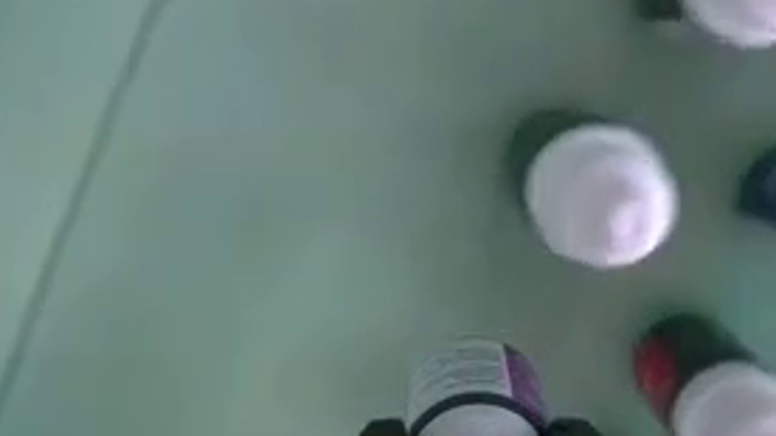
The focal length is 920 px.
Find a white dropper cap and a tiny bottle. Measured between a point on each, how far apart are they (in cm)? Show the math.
White dropper cap: pixel (600, 192), depth ~ 11.5 cm
Tiny bottle: pixel (726, 406), depth ~ 13.1 cm
Offset across the image ~ 3.6 cm
Depth offset = 13.1 - 11.5 = 1.6 cm
Total distance = sqrt(offset across the image**2 + depth offset**2) = sqrt(3.6**2 + 1.6**2) = 3.9 cm
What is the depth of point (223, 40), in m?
0.148
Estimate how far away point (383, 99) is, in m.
0.151
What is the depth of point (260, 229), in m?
0.157
